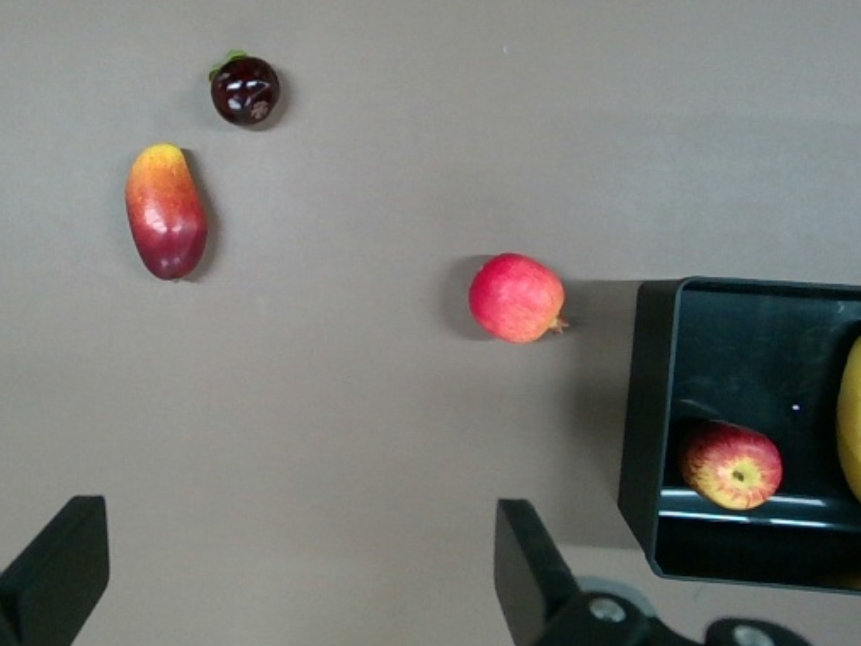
Please work out how wide the dark fruit at (244, 82) is.
5.9 cm, roughly.
Does the pinkish-red fruit at (516, 294) fit in 17 cm of space side to side?
yes
Report the depth value at the apple at (732, 463).
The camera is 54.3 cm from the apple at (732, 463).
